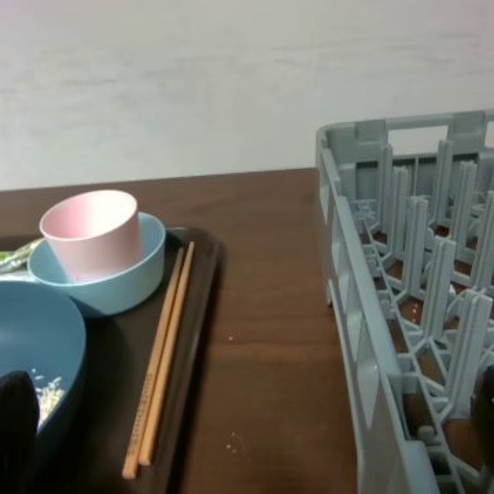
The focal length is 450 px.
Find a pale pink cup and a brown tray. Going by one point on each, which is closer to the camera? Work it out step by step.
Pale pink cup: pixel (89, 260), depth ≈ 34.0 cm
Brown tray: pixel (83, 468), depth ≈ 26.3 cm
Compare the depths: 26.3 < 34.0
Closer to the camera: brown tray
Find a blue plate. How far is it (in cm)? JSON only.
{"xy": [3, 328], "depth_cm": 35.2}
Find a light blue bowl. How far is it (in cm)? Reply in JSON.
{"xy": [104, 297], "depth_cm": 36.1}
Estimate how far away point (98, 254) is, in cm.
33.9
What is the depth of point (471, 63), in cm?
52.8
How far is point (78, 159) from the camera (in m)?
0.633
